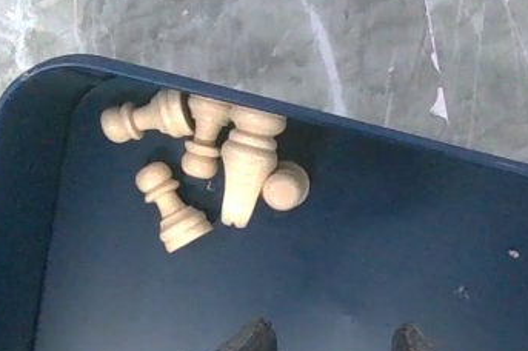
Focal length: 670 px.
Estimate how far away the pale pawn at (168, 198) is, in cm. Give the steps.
Physical size ≈ 2.7 cm
Edge pixels: (151, 163), (190, 241)
Apparent size = √((190 − 151)² + (241 − 163)²) = 87 px
Distance from the camera = focal length × physical size ÷ apparent size = 670 × 2.7 ÷ 87 = 20.8 cm
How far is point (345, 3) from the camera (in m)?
0.213
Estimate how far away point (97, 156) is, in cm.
21.3
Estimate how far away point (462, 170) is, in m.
0.223
